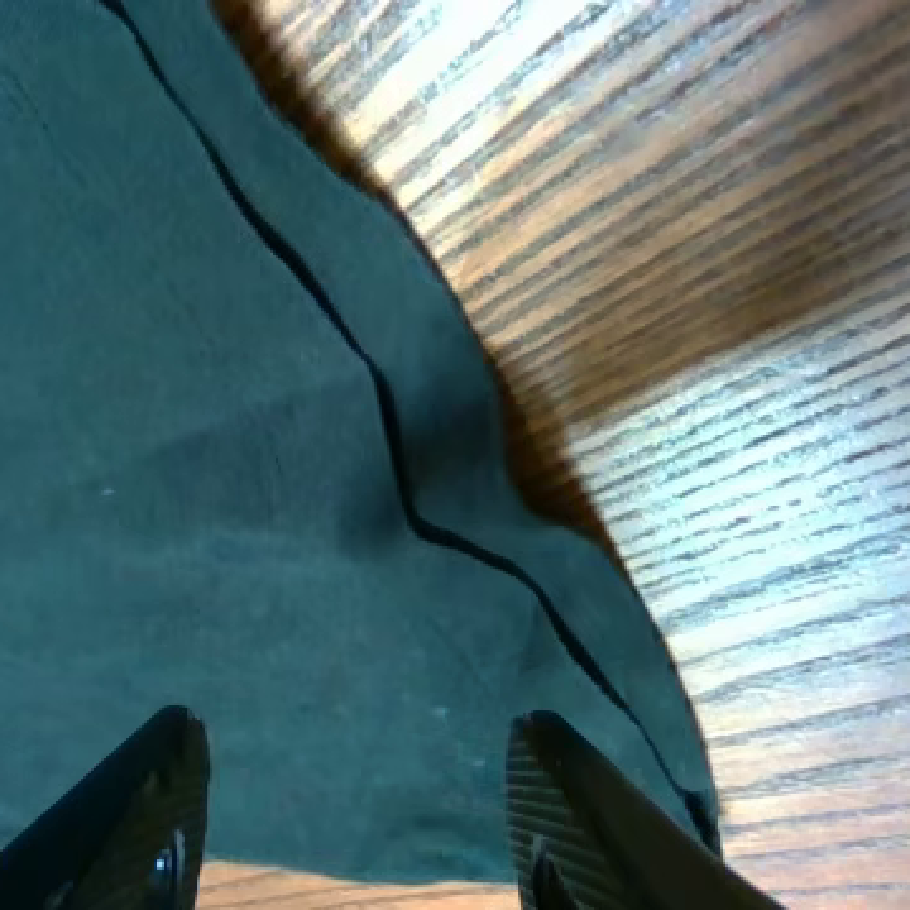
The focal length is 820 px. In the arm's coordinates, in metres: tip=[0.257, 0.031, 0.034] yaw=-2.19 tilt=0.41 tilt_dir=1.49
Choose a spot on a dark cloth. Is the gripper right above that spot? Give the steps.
Dark cloth: at (26, 438)
Where the gripper would land: (454, 517)
Offset right in the image ≈ -0.085 m
Offset up in the image ≈ -0.008 m (as if seen from straight overhead; perspective puts the point's pixel above the landing spot)
Image right, in the arm's axes = (cos(yaw), sin(yaw)) = (cos(-2.19), sin(-2.19)) = (-0.580, -0.814)
Image up, in the arm's axes = (-sin(yaw), cos(yaw)) = (0.814, -0.580)
Move = offset right · image right + offset up · image up = -0.085 · (-0.580, -0.814) + (-0.008) · (0.814, -0.580) = (0.043, 0.074) m
Target = tip + move = (0.257, 0.031) + (0.043, 0.074) = (0.300, 0.105) m
Distance to move = √(0.043² + 0.074²) = 0.086 m
Lined up (within 0.02 m)? 0.086 ≥ 0.02, so no
